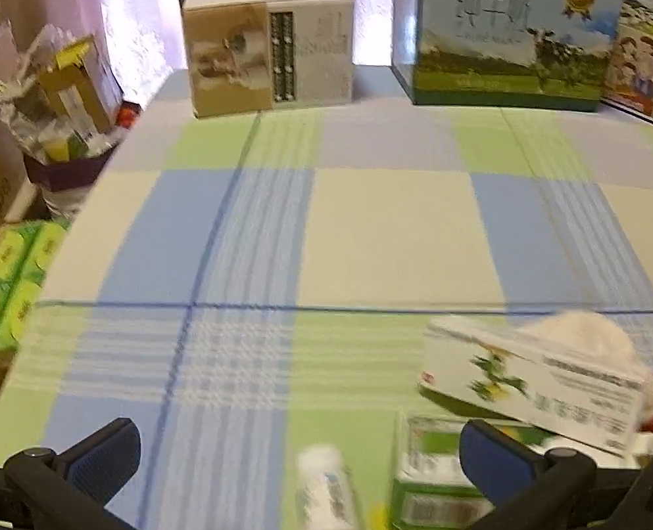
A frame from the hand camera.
**Question:** Find the distance between point x=404, y=494 and the camera.
**Answer:** Somewhere near 7in.

**Question:** Find the distance between point x=474, y=387 and the camera.
**Answer:** Somewhere near 10in.

**Question:** Find the distance between point x=298, y=492 and the camera.
**Answer:** Somewhere near 9in.

**Question:** Find the distance between point x=304, y=32 and the camera.
**Answer:** Somewhere near 19in.

